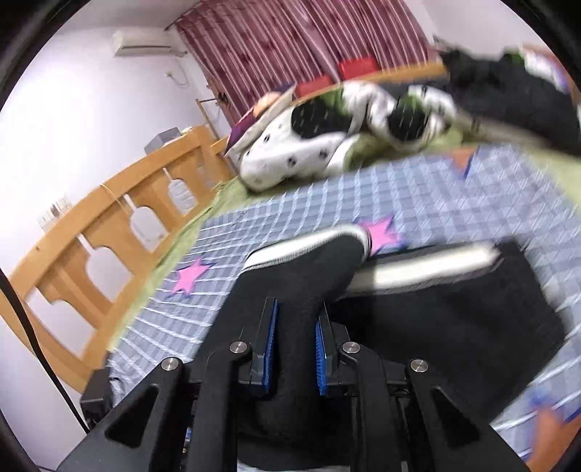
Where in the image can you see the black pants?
(436, 320)

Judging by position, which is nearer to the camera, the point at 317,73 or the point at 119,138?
the point at 119,138

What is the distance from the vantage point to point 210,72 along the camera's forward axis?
185.5 cm

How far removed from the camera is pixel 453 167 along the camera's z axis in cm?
39.2

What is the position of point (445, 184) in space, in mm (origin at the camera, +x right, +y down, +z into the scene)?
(313, -131, 378)

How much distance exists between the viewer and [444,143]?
50.8cm

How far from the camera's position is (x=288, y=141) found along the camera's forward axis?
61.1 centimetres

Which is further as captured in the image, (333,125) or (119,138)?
(119,138)

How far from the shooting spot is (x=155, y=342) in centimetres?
39.6

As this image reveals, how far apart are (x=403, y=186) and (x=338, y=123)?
275 millimetres

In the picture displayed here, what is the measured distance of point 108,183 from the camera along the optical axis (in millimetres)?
567

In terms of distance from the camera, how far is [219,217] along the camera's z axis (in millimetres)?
737

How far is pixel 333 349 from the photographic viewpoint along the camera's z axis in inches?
3.05

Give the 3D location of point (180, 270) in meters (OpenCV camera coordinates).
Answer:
(-0.350, 0.071, 0.622)

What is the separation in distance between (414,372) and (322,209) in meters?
0.478

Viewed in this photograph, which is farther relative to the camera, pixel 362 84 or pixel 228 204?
pixel 228 204

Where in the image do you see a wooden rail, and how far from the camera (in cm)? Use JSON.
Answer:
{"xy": [109, 232], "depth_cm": 57.7}

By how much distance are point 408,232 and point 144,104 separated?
2.248 metres

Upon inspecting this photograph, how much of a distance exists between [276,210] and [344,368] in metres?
0.565
